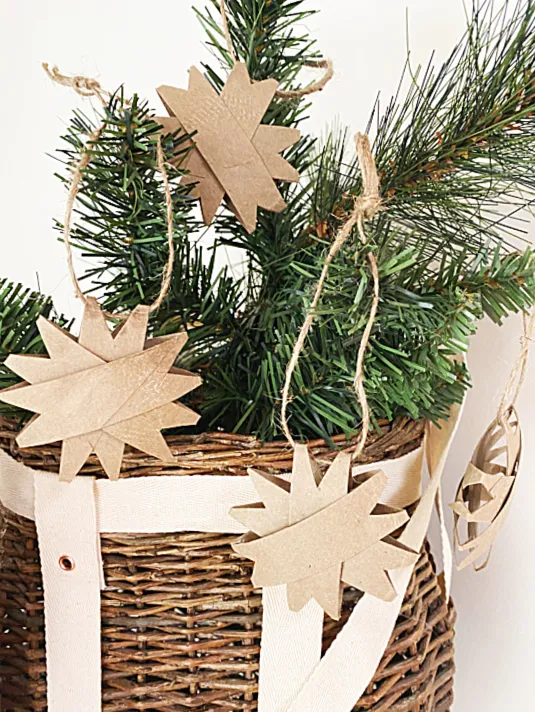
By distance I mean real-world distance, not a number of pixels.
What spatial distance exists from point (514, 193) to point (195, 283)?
32cm

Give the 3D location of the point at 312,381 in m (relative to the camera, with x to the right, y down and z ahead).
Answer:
(0.02, 0.01, 0.47)

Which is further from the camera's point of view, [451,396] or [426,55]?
[426,55]

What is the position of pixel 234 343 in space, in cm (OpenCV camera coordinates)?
(-2, -1, 52)

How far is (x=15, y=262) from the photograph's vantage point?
0.85 m

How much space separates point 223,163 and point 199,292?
95 millimetres

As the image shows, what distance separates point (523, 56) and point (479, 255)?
0.39ft

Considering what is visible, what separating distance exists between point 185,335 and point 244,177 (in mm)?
109

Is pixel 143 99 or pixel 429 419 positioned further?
pixel 143 99

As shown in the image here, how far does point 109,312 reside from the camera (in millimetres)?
495

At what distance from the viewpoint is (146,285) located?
0.50 m

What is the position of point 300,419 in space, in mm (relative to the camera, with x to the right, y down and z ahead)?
(18, 35, 477)

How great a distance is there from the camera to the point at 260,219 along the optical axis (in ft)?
1.69

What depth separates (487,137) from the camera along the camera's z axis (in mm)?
487

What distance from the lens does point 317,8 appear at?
732 millimetres

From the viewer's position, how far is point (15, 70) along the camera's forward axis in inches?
32.2

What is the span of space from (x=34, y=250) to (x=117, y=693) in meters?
0.48

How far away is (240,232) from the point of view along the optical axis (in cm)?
54

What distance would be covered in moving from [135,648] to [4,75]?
1.88ft

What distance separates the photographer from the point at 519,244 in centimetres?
69

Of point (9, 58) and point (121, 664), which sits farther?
point (9, 58)
